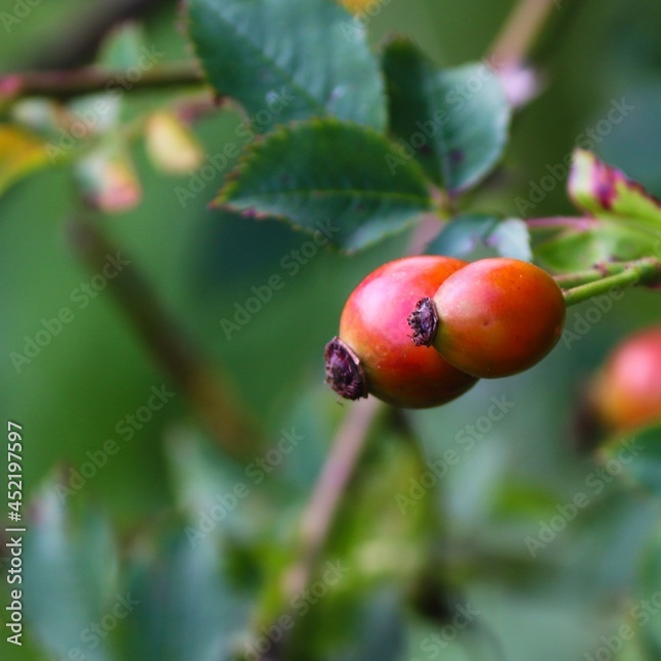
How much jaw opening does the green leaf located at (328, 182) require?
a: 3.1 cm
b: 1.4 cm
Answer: b
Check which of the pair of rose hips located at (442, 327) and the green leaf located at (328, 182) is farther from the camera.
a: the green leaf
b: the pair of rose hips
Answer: a
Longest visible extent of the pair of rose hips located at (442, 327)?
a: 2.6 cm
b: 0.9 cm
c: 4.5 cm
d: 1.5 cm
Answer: a
